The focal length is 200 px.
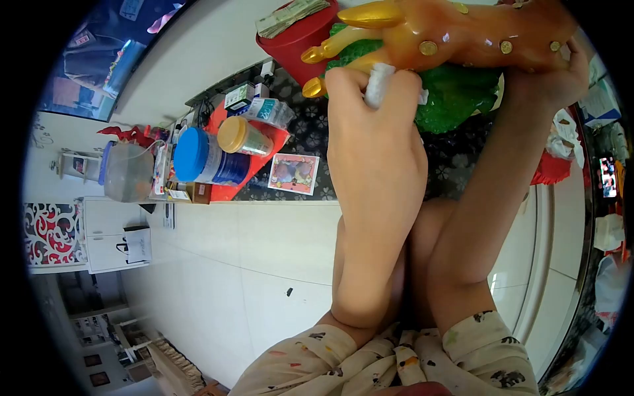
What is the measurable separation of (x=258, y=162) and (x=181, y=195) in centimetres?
28.2

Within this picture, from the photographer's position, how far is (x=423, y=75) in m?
0.124

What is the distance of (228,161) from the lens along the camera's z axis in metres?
0.431

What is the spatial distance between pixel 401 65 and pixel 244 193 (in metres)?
0.502

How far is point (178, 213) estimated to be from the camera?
134.0 centimetres

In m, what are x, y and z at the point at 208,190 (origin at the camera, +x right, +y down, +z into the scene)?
(-0.393, -0.050, 0.559)

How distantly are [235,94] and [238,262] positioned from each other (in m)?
0.948

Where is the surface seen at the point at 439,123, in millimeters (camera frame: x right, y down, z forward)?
(88, -68, 140)

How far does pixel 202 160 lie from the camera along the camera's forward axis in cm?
35.7

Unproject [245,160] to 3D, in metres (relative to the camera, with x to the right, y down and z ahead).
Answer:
(-0.221, -0.117, 0.477)

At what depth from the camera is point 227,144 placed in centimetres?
36.7

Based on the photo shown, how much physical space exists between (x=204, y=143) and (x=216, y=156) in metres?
0.044

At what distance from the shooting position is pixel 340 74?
10.6cm

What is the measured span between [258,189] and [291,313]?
726 mm

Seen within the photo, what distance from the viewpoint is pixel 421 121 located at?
140 millimetres

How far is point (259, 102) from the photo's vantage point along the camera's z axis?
409mm

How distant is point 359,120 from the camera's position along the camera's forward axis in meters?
0.113
